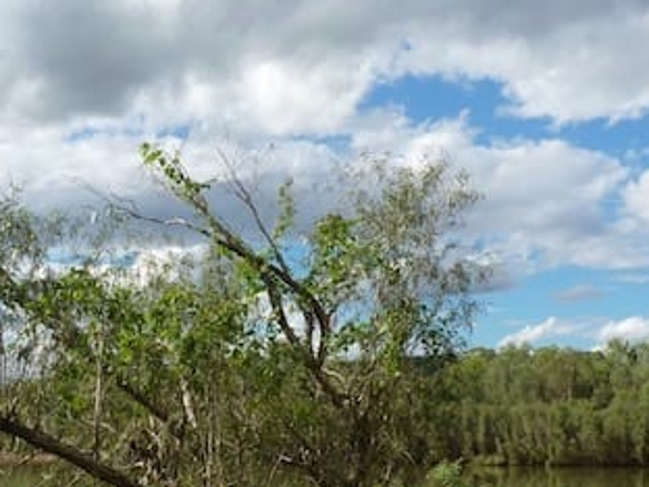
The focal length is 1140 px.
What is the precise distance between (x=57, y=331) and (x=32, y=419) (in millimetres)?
1263

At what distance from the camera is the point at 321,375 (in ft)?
45.4

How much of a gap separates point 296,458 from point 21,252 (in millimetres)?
4367

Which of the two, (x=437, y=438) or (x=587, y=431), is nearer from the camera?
(x=437, y=438)

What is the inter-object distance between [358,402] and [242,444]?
1.55m

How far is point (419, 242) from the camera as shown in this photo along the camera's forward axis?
1458cm

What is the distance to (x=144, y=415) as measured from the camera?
14926 mm

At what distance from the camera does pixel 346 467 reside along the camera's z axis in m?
14.3

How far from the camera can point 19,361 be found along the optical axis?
1406 cm

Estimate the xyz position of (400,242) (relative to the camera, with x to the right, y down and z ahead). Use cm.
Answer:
(93, 0, 1448)

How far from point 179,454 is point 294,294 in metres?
2.52

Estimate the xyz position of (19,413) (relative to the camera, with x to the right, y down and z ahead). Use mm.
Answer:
(-3798, 2104, 13850)

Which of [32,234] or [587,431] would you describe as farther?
[587,431]

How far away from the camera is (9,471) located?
14995 mm

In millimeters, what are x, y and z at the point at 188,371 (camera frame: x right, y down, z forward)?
(-1647, 1548, 13714)

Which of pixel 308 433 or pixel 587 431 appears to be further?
pixel 587 431

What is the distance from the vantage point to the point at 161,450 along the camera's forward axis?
14063 mm

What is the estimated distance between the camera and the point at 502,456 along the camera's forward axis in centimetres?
7945

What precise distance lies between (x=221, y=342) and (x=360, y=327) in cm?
173

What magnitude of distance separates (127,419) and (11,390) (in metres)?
1.78

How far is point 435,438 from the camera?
1559 cm
